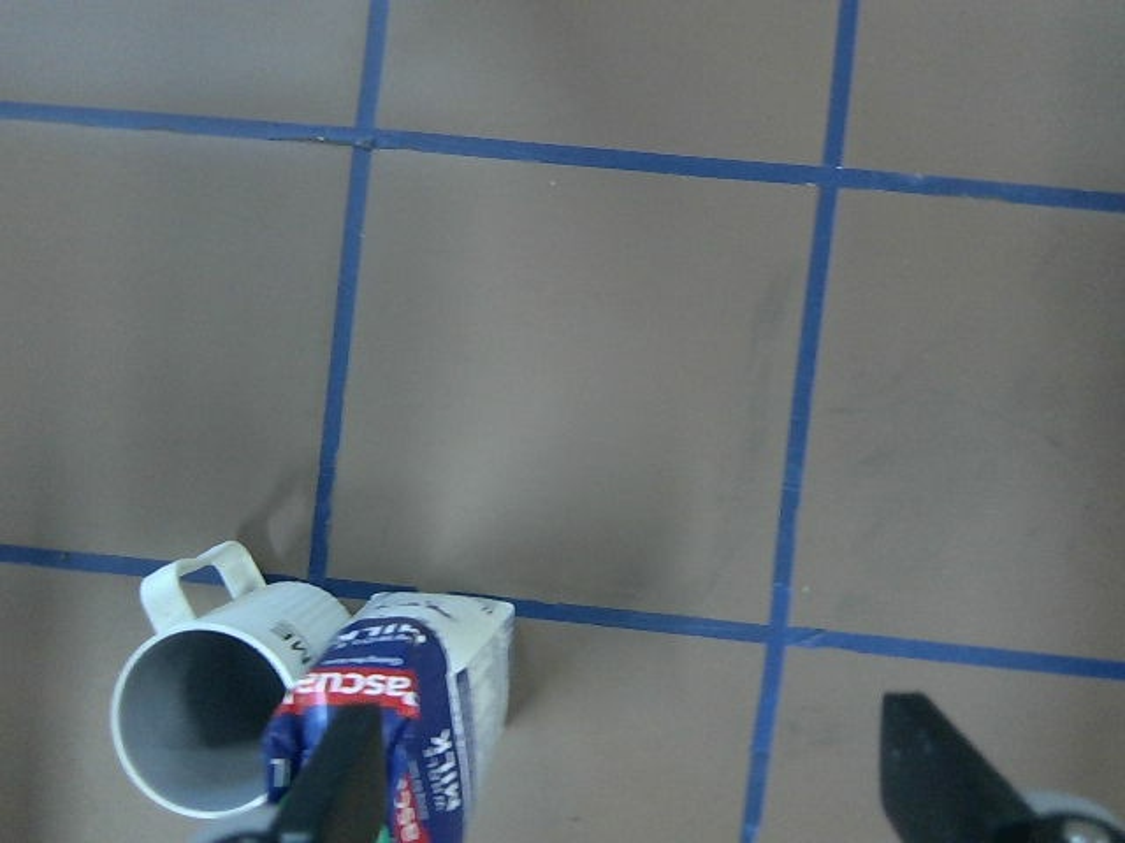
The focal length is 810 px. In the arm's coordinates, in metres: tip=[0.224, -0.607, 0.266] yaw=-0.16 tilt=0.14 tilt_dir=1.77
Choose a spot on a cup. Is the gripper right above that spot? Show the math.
Cup: pixel (197, 692)
Where the gripper would land: (616, 550)
Error right in the picture ≈ -0.203 m
Error up in the picture ≈ -0.060 m
Picture right, in the arm's axes = (cos(yaw), sin(yaw)) = (cos(-0.16), sin(-0.16)) = (0.987, -0.159)
Picture up, in the arm's axes = (-sin(yaw), cos(yaw)) = (0.159, 0.987)
Move = error right * picture right + error up * picture up = -0.203 * (0.987, -0.159) + (-0.060) * (0.159, 0.987) = (-0.210, -0.027) m
Target = tip + move = (0.224, -0.607) + (-0.210, -0.027) = (0.014, -0.634) m
Distance to move = sqrt((-0.210)^2 + (-0.027)^2) = 0.212 m
Lined up (within 0.02 m)? 0.212 >= 0.02, so no
